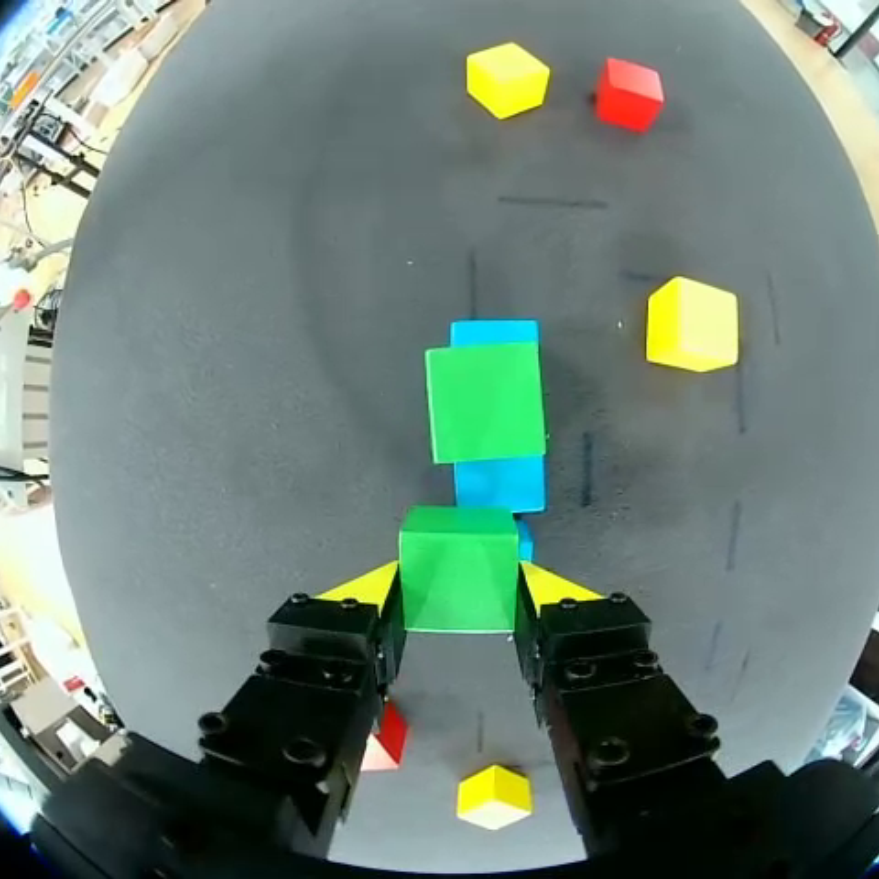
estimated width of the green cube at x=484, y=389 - 3 centimeters.
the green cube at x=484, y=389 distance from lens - 10 centimeters.
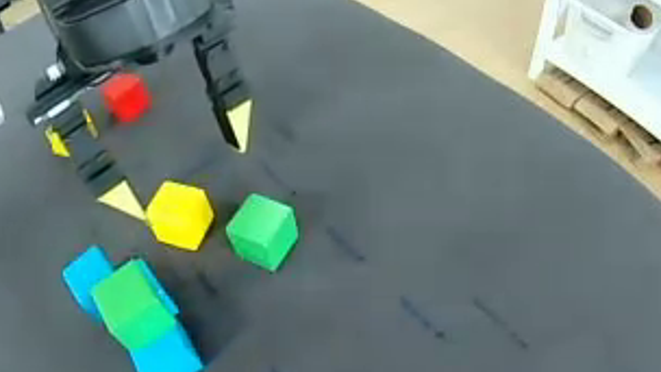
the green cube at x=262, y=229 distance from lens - 26 centimeters.
